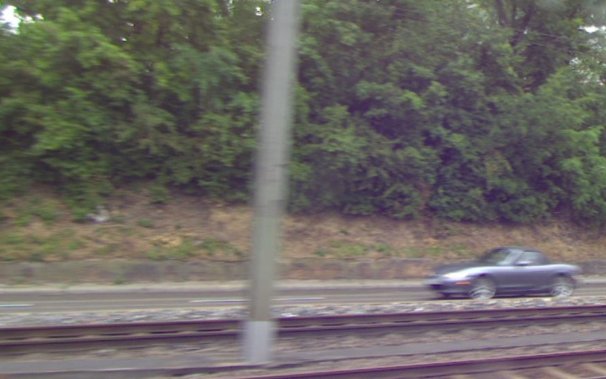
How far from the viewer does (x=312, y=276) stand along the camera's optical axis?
803 inches

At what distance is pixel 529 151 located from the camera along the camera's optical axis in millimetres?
25282

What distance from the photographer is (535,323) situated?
10.9 meters

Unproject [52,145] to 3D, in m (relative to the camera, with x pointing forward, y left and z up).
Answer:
(20.51, 6.29, 1.06)

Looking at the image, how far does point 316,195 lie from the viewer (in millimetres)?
23102

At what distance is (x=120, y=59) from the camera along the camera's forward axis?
66.2 ft

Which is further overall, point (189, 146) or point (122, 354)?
point (189, 146)

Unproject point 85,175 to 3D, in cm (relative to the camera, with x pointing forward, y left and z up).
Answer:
(2077, 557, 30)

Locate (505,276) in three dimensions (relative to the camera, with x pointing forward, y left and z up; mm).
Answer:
(15977, -4546, -1864)

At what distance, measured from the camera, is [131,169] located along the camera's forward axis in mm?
21638

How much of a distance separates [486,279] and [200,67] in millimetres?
9743

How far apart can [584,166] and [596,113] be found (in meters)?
2.08

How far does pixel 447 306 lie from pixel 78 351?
6.66m

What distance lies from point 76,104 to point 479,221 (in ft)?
42.2

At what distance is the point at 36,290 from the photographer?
53.7ft

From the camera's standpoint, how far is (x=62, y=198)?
2053 centimetres

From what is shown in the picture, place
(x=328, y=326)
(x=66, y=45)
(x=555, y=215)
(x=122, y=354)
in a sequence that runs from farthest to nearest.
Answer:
(x=555, y=215) → (x=66, y=45) → (x=328, y=326) → (x=122, y=354)

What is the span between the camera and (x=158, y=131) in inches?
838

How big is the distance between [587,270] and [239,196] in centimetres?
1033

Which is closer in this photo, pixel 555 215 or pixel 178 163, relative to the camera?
pixel 178 163

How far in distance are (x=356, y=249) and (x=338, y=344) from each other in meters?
12.4

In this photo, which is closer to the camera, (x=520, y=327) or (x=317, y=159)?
(x=520, y=327)

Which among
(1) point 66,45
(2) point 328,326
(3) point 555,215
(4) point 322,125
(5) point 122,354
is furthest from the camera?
(3) point 555,215
